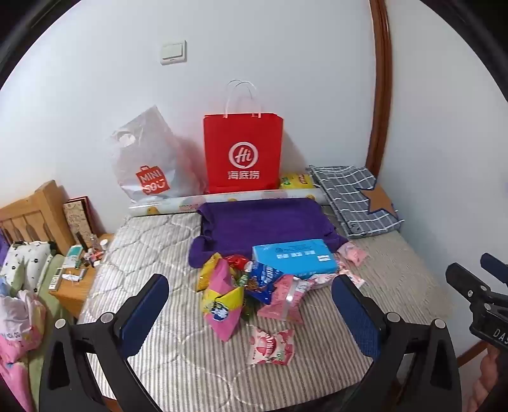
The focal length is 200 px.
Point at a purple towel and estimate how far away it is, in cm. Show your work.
Position in the image: (231, 226)
Edges: (199, 235), (329, 220)
Size in pixels = √((329 − 199)² + (235 − 220)²) = 131 px
True size ≈ 33.7 cm
Depth = focal length × true size ÷ size in pixels = 200 × 33.7 ÷ 131 = 51.5 cm
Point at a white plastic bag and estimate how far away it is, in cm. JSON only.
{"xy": [150, 163], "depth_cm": 48.1}
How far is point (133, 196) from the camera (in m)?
0.54
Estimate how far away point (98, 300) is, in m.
0.30
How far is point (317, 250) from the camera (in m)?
0.37
